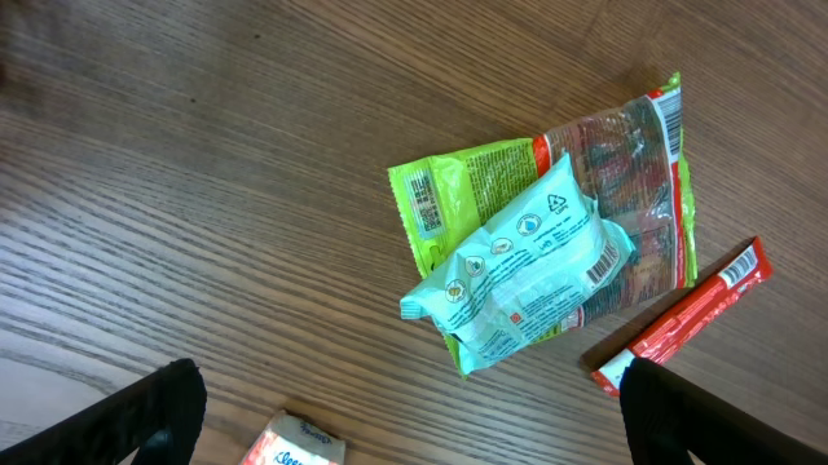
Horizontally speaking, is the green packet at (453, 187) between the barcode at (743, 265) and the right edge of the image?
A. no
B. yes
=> A.
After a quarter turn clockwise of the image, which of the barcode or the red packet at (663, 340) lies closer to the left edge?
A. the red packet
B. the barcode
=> A.
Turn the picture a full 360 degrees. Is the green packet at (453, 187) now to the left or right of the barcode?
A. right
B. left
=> B.
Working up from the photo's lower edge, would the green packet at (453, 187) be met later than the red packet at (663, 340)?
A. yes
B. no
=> A.
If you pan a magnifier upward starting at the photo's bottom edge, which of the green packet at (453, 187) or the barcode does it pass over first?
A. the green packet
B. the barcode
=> B.
